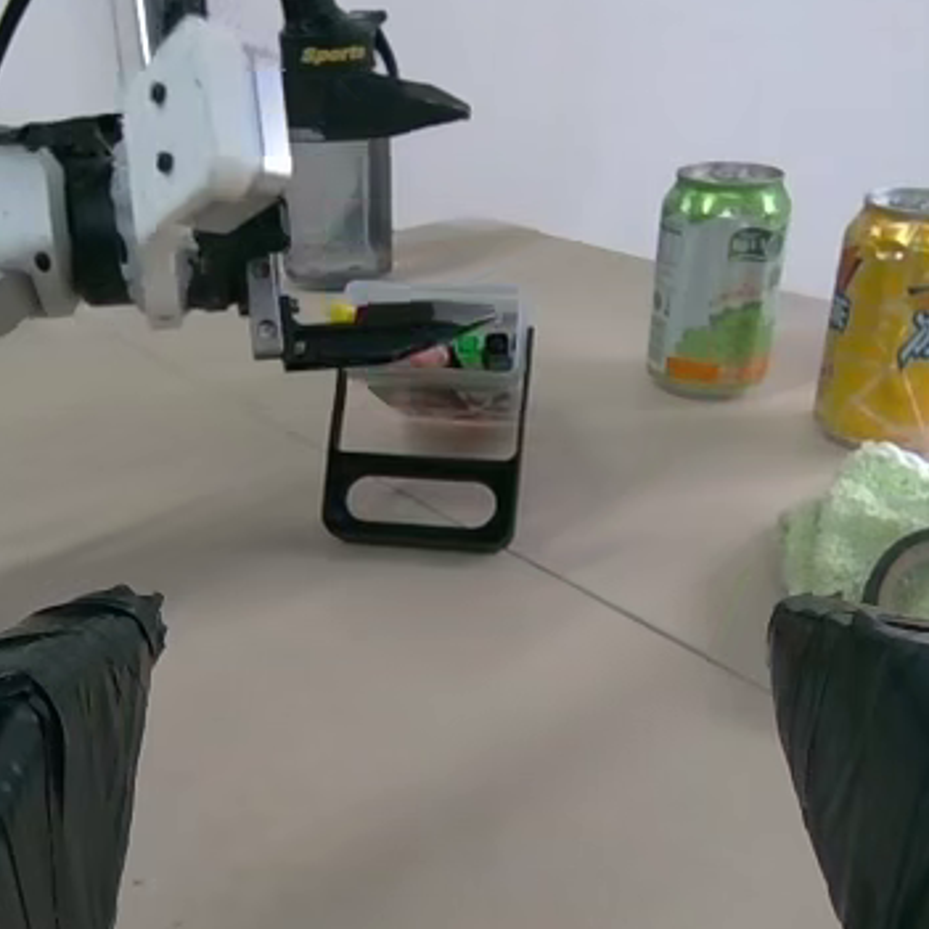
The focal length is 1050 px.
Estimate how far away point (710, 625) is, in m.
0.359
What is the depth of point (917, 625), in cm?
8.5
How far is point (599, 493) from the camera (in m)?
0.448
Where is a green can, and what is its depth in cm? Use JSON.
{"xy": [723, 207], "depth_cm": 49.0}
